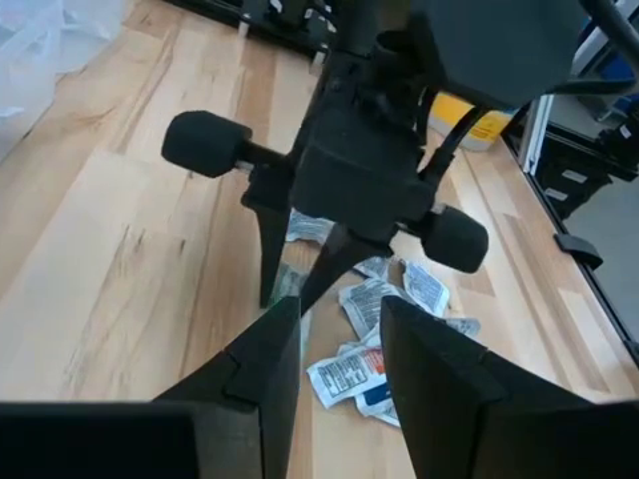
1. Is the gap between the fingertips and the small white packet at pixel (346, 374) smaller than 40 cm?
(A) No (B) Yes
(B)
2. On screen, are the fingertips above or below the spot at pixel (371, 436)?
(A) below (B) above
(B)
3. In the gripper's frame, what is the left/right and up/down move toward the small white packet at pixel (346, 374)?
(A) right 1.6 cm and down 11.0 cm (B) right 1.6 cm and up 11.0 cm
(A)
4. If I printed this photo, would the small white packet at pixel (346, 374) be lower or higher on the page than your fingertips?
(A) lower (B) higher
(A)
